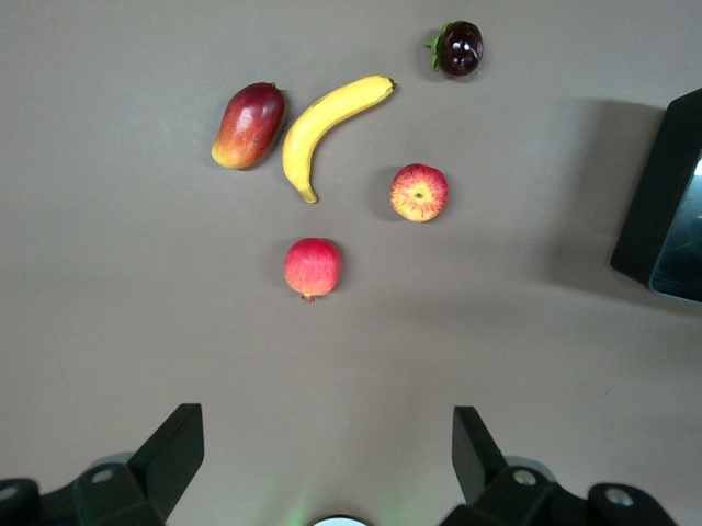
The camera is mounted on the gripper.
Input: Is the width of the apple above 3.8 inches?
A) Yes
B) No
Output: B
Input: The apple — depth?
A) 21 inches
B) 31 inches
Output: A
